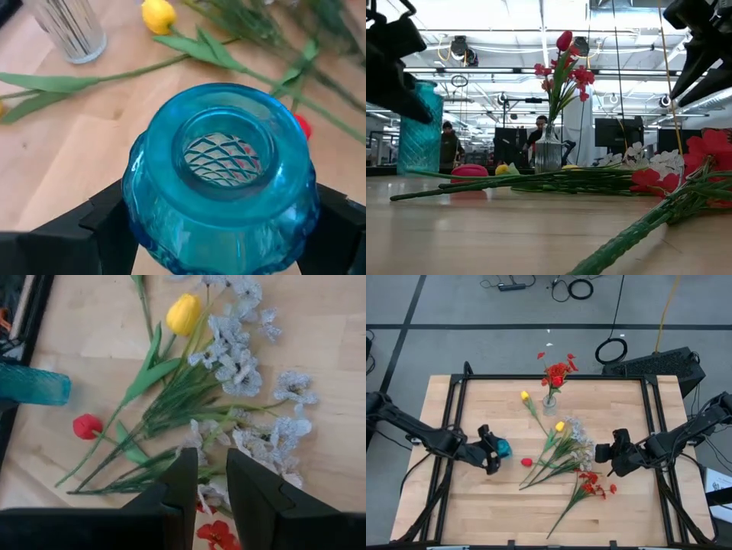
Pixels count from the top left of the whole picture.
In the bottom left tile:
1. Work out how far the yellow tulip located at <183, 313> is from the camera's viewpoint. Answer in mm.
261 millimeters.
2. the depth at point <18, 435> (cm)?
53 centimeters.
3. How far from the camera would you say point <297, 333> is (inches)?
8 inches.
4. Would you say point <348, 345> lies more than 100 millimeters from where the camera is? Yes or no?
Yes.
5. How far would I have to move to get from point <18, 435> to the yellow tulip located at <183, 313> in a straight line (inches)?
19 inches.
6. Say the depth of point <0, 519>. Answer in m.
0.03 meters.
